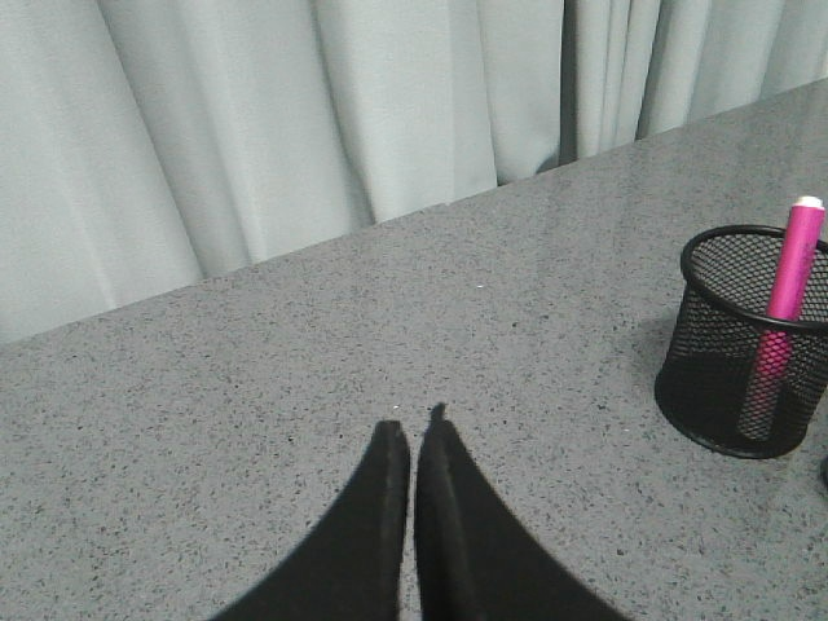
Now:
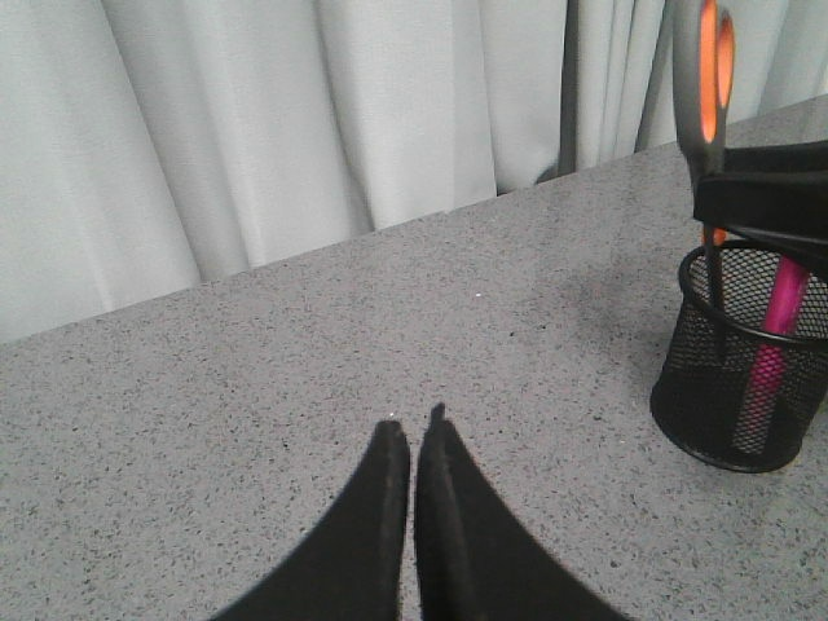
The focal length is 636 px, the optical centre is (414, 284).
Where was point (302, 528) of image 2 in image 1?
[308, 522]
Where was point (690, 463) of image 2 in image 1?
[695, 451]
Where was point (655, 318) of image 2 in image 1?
[658, 306]
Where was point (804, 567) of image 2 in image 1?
[811, 552]
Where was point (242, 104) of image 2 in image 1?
[240, 99]
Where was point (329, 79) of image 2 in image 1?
[326, 72]
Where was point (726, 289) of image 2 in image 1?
[729, 275]
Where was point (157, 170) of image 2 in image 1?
[156, 167]
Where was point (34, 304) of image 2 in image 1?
[37, 304]
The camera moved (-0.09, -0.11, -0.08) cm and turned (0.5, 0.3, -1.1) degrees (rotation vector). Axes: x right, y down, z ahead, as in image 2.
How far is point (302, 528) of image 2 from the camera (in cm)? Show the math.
In image 1: (308, 522)
Lens distortion: small
Without the rotation = (308, 522) rotated by (-0.5, -0.3, 1.1) degrees = (300, 526)
Parallax in x = 300 − 302 = -2 px, too small to triangulate
Estimated depth ≈ 32.9 cm
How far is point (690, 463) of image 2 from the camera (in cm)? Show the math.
In image 1: (695, 451)
Lens distortion: small
Without the rotation = (695, 451) rotated by (-0.5, -0.3, 1.1) degrees = (688, 462)
Parallax in x = 688 − 690 = -2 px, too small to triangulate
Estimated depth ≈ 35.2 cm
